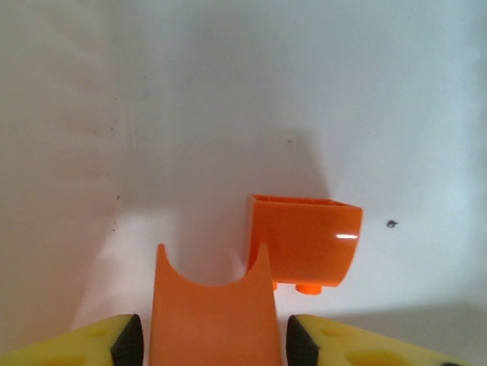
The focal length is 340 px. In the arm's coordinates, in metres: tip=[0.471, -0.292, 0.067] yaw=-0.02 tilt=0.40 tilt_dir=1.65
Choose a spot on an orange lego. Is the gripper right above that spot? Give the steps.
Orange lego: at (214, 337)
Where the gripper would land: (214, 330)
Gap right in the picture ~ 0.000 m
Gap up in the picture ~ 0.003 m
Picture right, in the arm's axes = (cos(yaw), sin(yaw)) = (cos(-0.02), sin(-0.02)) = (1.000, -0.020)
Picture up, in the arm's axes = (-sin(yaw), cos(yaw)) = (0.020, 1.000)
Move = gap right * picture right + gap up * picture up = 0.000 * (1.000, -0.020) + 0.003 * (0.020, 1.000) = (0.000, 0.003) m
New position = tip + move = (0.471, -0.292) + (0.000, 0.003) = (0.471, -0.289) m
Length of the move = sqrt(0.000**2 + 0.003**2) = 0.003 m
Lined up (within 0.02 m)? 0.003 < 0.02, so yes
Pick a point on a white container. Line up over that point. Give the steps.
White container: at (188, 108)
Where the gripper would land: (214, 330)
Gap right in the picture ~ -0.011 m
Gap up in the picture ~ 0.069 m
Picture right, in the arm's axes = (cos(yaw), sin(yaw)) = (cos(-0.02), sin(-0.02)) = (1.000, -0.020)
Picture up, in the arm's axes = (-sin(yaw), cos(yaw)) = (0.020, 1.000)
Move = gap right * picture right + gap up * picture up = -0.011 * (1.000, -0.020) + 0.069 * (0.020, 1.000) = (-0.010, 0.069) m
New position = tip + move = (0.471, -0.292) + (-0.010, 0.069) = (0.461, -0.223) m
Length of the move = sqrt((-0.010)**2 + 0.069**2) = 0.070 m
Lined up already (within 0.02 m)? 0.070 >= 0.02, so no
